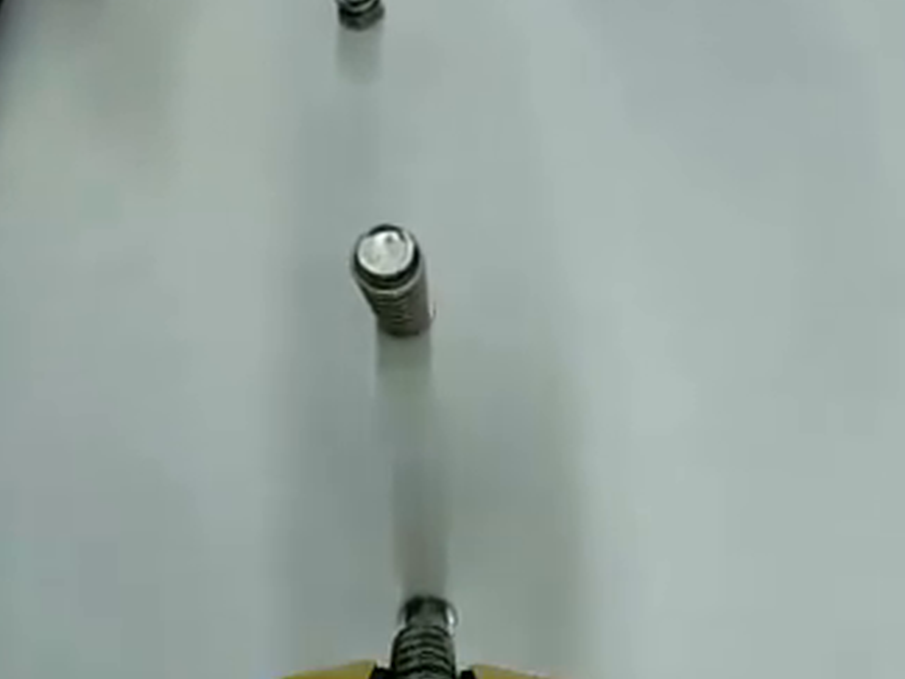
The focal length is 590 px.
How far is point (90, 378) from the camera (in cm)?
17.8
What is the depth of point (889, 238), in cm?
16.7
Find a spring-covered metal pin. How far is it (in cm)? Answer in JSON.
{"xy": [384, 261], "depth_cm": 11.7}
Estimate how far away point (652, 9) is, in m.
0.178
